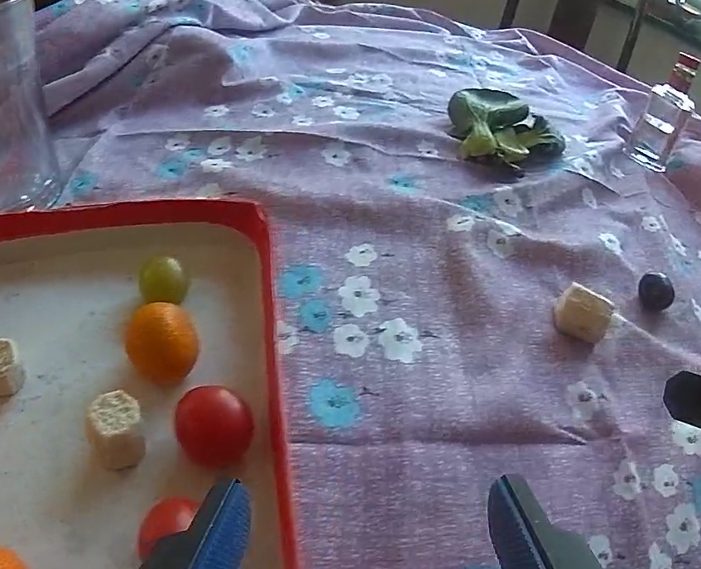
**Which sits further from the lens, the spot at 421,194 or the spot at 423,118?**
The spot at 423,118

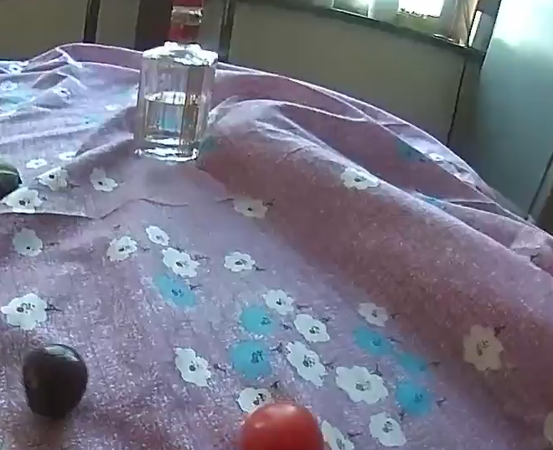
**Which sits further from the lens, the spot at 383,170 or the spot at 303,333?**
The spot at 383,170

